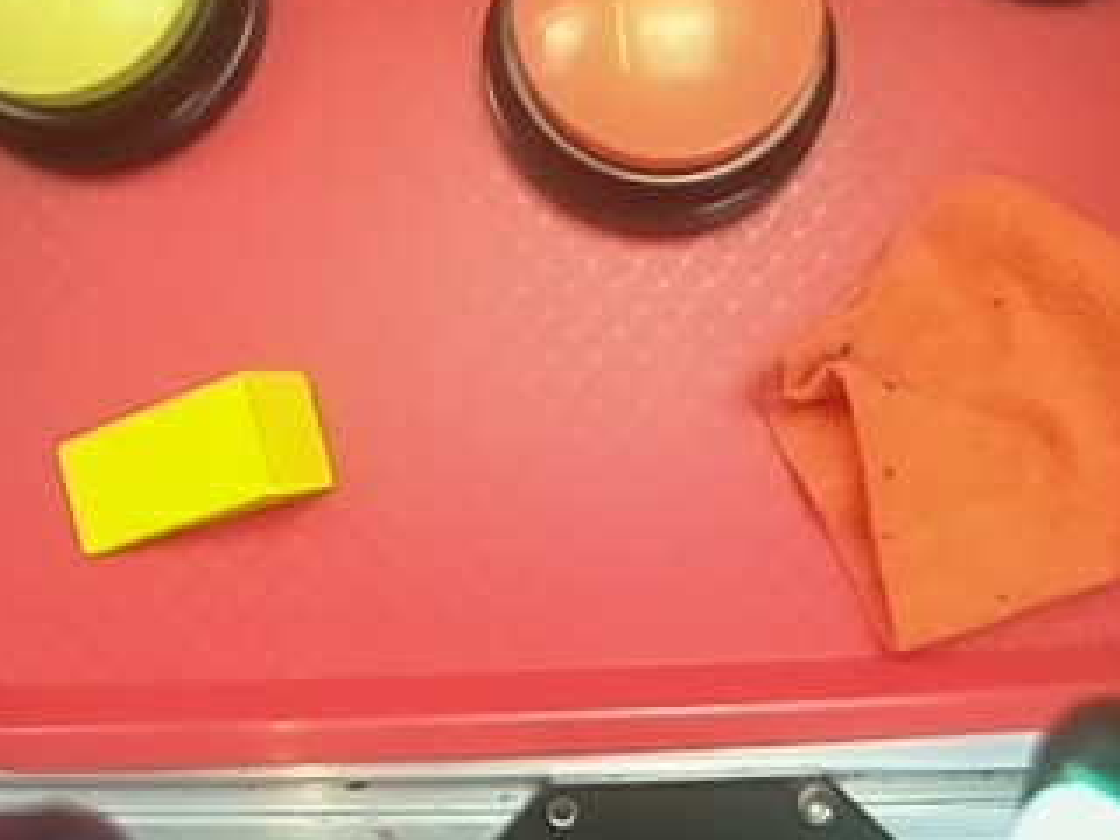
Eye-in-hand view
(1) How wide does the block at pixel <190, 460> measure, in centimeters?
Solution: 3.1
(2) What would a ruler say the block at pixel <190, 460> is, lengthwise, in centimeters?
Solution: 6.4
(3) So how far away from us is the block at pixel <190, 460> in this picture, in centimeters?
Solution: 26.9
